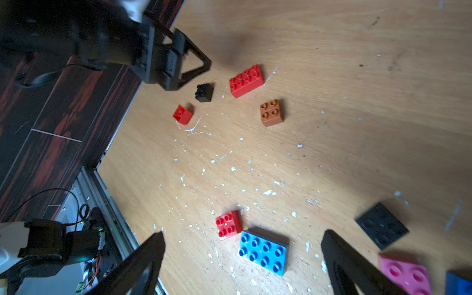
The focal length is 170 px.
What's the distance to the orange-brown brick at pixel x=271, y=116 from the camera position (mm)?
Around 262 millimeters.
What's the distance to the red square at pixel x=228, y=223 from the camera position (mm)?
Around 249 millimeters.
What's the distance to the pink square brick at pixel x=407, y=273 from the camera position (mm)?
Around 151 millimeters.
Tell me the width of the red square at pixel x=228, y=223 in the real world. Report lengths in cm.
About 4 centimeters across.
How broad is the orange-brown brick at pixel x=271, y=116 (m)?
0.03 meters wide.
